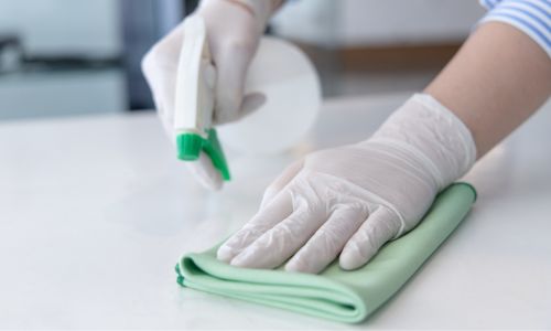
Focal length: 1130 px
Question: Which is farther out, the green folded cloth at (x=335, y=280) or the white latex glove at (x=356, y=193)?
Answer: white latex glove

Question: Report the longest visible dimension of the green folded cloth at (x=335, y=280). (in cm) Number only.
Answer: 18.7

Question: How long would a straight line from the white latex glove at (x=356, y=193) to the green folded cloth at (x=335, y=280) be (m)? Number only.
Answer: 0.134

